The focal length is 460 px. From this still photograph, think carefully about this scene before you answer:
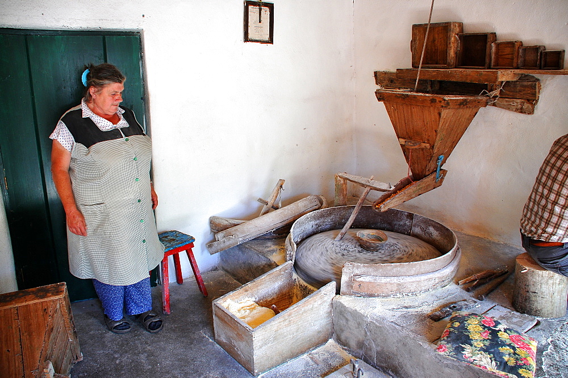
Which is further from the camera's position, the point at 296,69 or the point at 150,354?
the point at 296,69

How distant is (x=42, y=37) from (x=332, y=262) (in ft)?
7.96

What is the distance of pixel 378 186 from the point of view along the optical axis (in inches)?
137

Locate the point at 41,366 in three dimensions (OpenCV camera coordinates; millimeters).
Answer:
(-1236, 904, 2338)

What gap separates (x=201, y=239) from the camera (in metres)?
3.91

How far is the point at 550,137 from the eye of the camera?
320cm

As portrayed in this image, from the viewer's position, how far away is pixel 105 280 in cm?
300

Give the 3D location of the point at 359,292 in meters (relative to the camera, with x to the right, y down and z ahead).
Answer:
(0.48, 0.66, 2.91)

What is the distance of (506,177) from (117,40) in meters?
3.04

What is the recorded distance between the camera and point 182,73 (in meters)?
3.48

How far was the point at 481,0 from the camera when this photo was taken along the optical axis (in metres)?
3.36

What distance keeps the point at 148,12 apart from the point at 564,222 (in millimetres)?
2968

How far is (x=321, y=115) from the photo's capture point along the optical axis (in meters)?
4.42

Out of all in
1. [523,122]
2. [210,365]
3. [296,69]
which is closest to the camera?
[210,365]

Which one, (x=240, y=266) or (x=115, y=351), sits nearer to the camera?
(x=115, y=351)

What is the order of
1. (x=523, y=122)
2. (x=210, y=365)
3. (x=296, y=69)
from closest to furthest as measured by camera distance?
(x=210, y=365) → (x=523, y=122) → (x=296, y=69)

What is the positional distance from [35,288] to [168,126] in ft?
4.77

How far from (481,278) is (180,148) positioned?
2392mm

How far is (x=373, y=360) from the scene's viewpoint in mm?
2775

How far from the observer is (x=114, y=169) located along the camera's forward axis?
9.42 feet

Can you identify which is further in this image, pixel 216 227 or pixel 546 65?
pixel 216 227

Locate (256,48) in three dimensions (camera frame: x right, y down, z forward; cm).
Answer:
(-23, -117, 383)

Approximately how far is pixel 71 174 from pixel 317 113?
7.64 ft
